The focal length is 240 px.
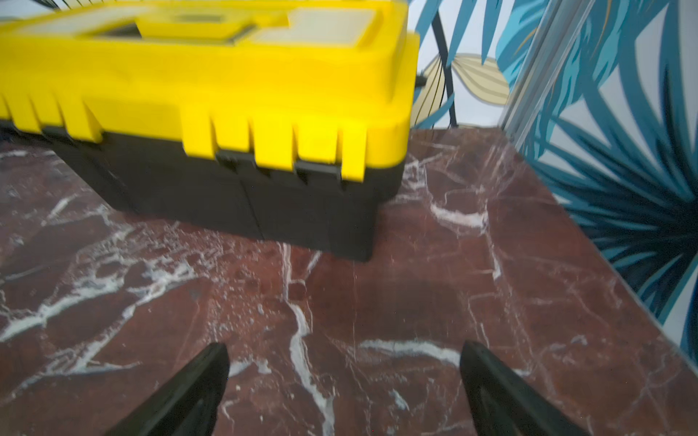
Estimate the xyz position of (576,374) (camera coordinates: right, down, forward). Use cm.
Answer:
(17.9, 11.4, 18.7)

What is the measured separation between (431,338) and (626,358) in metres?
0.151

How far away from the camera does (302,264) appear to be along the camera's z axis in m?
0.257

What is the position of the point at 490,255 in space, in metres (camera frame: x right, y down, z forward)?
(0.155, 0.040, 0.257)

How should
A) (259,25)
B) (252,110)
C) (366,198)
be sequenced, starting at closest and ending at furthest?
(252,110) < (366,198) < (259,25)

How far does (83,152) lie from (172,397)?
24.8cm

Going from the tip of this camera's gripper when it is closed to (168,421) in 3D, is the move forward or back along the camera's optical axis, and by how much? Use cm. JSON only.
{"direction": "back", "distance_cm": 3.0}

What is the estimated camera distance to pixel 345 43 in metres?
0.139

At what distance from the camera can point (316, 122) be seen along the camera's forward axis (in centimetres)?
13.4

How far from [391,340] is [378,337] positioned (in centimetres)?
1.1

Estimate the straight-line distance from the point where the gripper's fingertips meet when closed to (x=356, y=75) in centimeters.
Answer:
12.1

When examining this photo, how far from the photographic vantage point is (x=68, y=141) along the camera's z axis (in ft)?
0.657

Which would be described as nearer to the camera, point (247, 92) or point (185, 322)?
point (247, 92)

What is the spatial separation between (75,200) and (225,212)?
0.259 metres

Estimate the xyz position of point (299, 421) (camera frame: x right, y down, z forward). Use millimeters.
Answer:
(-31, 137, 174)

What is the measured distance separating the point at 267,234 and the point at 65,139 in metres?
0.175

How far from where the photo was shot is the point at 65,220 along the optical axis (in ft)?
1.009

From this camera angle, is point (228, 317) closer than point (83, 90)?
No

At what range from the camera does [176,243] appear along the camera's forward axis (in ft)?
0.917

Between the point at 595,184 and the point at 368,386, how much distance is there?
36.5cm

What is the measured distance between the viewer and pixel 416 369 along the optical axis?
0.633 feet

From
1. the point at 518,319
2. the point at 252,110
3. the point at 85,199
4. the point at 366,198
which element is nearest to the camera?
the point at 252,110

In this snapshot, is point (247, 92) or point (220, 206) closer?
point (247, 92)

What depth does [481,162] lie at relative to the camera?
35.6 centimetres

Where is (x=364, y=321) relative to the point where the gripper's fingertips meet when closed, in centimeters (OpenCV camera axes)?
(1.8, 3.8, 12.3)

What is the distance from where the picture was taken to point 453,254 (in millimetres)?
259

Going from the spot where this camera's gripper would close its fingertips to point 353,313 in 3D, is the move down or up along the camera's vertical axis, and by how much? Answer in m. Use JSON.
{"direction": "down", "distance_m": 0.033}
